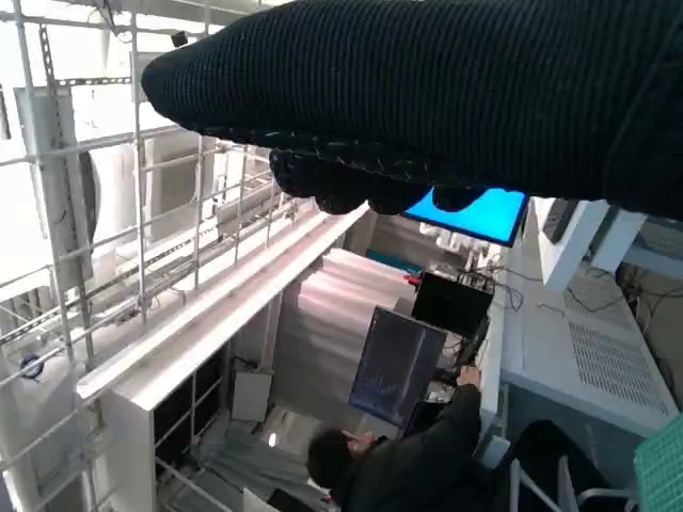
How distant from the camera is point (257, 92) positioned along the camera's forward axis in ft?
0.233

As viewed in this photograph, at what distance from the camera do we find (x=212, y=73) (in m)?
0.074

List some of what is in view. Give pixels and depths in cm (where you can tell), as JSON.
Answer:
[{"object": "monitor", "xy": [392, 367]}, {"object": "person", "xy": [406, 464], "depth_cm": 115.2}]
